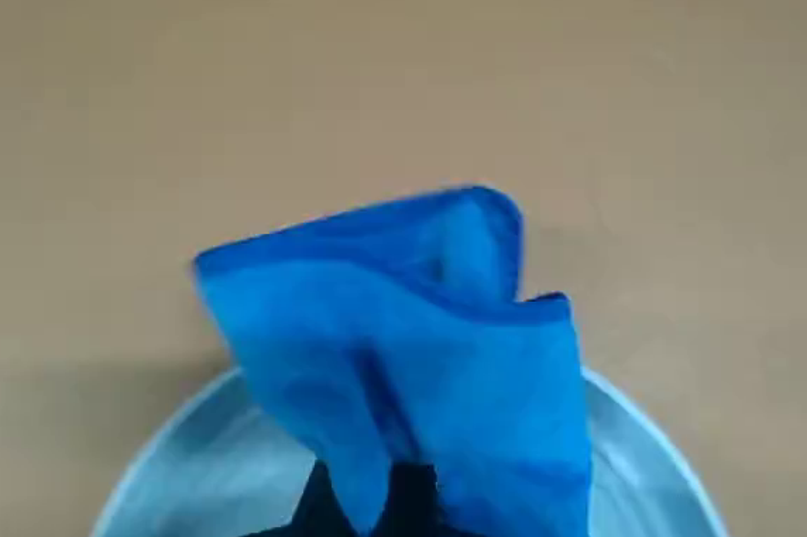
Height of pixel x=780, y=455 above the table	0 inches
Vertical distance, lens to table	7 inches
